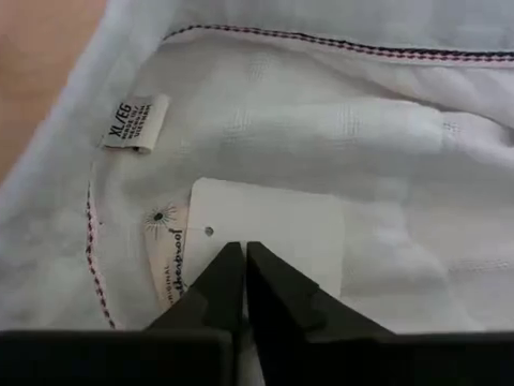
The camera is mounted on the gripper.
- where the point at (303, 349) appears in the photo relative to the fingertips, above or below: below
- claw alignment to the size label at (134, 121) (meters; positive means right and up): (-0.035, +0.040)
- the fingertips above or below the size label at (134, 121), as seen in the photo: below
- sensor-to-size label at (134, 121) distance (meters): 0.112
